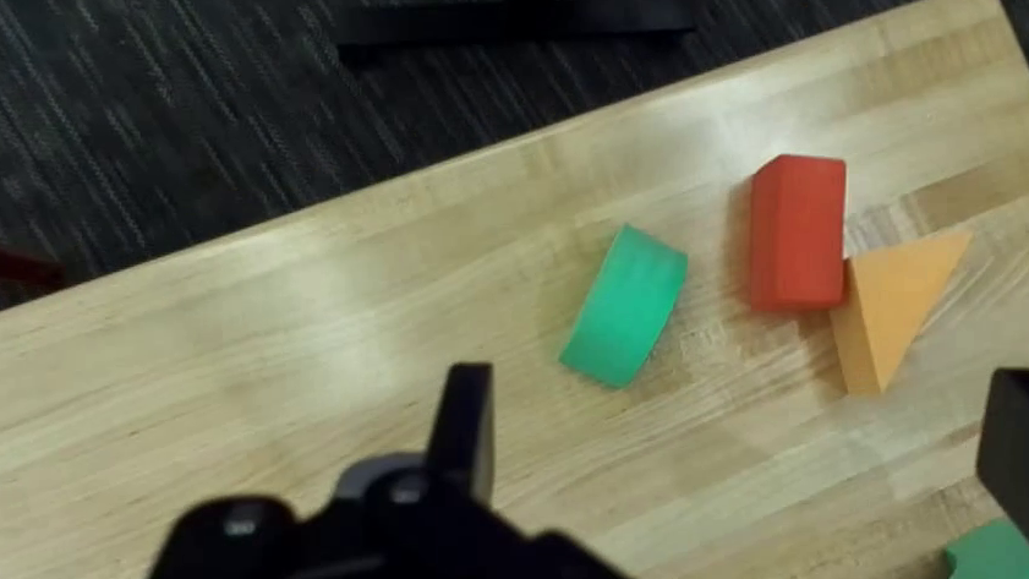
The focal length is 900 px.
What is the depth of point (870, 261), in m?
0.46
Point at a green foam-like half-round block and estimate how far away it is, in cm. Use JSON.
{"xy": [627, 307], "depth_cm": 43.6}
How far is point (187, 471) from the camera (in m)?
0.43
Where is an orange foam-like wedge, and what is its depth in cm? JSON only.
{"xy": [899, 294], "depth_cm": 46.2}
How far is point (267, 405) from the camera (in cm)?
43.8
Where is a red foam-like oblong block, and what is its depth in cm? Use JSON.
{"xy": [798, 235], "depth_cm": 45.4}
